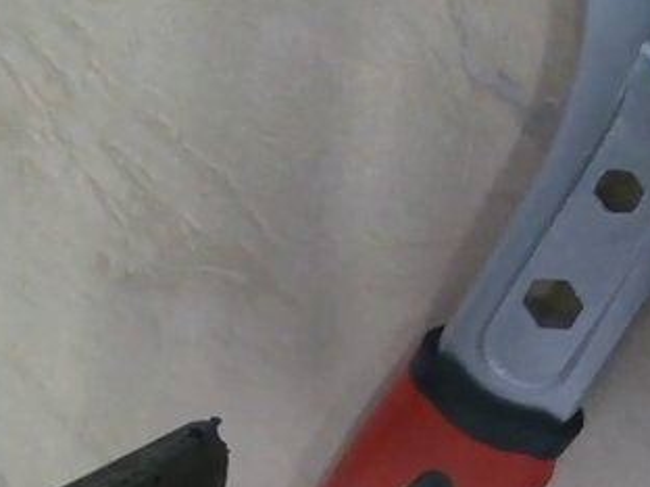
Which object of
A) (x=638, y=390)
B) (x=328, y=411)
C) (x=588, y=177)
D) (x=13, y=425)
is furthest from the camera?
(x=13, y=425)

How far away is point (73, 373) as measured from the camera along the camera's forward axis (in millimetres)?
190

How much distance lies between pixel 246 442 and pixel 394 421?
0.139ft

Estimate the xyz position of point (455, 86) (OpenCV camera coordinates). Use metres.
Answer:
(0.020, -0.023, 0.135)

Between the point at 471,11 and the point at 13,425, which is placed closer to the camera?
the point at 471,11

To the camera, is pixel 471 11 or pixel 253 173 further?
pixel 253 173

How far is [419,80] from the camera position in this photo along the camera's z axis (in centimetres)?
13.7

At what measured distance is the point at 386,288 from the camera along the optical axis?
153 millimetres

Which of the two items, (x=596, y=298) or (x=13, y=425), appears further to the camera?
(x=13, y=425)

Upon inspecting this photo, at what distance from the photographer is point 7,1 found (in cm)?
16.1

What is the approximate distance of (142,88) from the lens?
0.157 meters

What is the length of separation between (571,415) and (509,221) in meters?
0.033

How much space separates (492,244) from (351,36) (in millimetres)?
38

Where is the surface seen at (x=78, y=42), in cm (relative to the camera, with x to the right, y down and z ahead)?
(-3.8, -3.2, 15.9)

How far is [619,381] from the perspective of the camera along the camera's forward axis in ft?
0.467

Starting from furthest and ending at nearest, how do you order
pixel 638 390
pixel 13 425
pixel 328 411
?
pixel 13 425
pixel 328 411
pixel 638 390

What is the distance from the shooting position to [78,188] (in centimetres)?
17.1

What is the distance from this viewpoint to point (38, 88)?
0.543ft

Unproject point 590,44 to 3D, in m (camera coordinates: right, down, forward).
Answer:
(0.035, -0.027, 0.117)

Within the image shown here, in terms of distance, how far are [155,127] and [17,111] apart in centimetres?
2.6

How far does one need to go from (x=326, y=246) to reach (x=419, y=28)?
4.1cm

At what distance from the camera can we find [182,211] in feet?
0.539

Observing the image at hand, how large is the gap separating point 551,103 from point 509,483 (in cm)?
6.1
